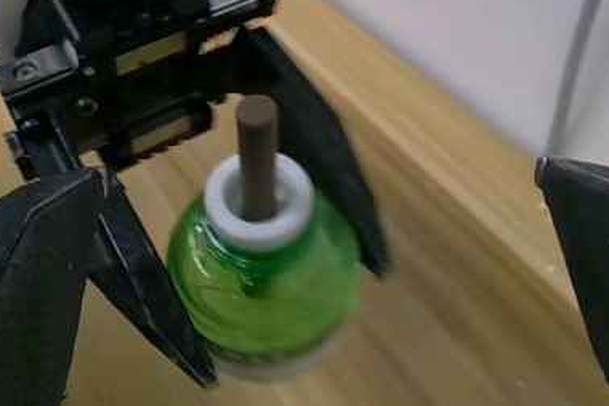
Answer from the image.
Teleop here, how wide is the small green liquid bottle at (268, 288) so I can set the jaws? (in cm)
Roughly 4.1 cm.
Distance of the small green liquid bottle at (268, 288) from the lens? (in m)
Roughly 0.131 m.
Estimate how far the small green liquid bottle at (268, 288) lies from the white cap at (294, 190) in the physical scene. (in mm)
Roughly 21 mm.
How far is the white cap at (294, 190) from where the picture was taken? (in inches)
Roughly 5.4 in.
